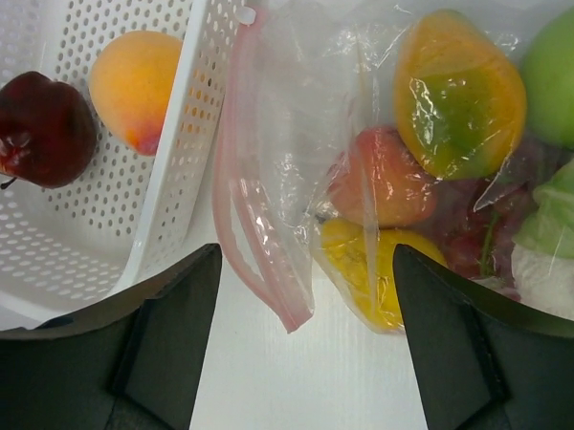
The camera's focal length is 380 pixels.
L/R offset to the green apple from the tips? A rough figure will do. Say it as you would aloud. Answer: Five inches right
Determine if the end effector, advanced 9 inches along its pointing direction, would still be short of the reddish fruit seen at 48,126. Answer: No
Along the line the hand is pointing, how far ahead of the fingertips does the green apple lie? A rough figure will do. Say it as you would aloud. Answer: Three inches
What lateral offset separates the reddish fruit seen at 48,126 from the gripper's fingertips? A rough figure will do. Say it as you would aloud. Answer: Eight inches left
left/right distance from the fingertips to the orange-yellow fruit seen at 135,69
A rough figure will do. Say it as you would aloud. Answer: Four inches left
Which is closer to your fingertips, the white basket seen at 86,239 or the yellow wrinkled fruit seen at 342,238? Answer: The yellow wrinkled fruit
